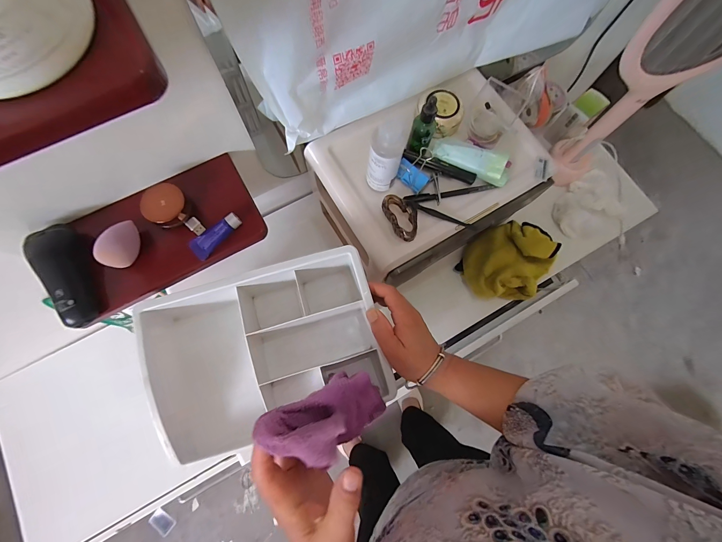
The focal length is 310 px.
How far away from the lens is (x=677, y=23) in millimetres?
387

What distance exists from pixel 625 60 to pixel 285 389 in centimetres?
67.2

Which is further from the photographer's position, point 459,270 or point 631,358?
point 631,358

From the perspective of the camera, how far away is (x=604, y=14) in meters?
0.72

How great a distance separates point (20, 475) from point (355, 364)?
0.85 metres

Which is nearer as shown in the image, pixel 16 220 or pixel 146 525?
pixel 16 220

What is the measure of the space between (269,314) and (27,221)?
0.979 feet

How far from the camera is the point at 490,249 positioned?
59.9cm

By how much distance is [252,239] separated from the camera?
40.8 cm

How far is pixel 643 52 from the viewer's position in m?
0.42

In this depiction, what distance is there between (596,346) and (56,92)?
5.492ft

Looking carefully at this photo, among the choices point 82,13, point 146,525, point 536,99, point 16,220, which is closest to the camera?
point 82,13

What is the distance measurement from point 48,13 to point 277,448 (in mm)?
277

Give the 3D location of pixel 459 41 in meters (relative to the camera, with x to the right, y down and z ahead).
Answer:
(0.138, -0.321, 0.436)

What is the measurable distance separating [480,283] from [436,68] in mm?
364

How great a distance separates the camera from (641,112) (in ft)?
5.22

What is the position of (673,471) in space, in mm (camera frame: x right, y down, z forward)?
(221, 142, 221)

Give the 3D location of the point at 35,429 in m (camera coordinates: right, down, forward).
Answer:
(-0.764, 0.372, 0.733)

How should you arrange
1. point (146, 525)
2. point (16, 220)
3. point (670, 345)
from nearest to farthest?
point (16, 220)
point (146, 525)
point (670, 345)

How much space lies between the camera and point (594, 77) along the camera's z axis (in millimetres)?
799

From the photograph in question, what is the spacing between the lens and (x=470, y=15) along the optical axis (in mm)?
403

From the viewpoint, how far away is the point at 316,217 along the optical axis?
623 mm

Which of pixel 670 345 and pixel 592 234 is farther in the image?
pixel 670 345
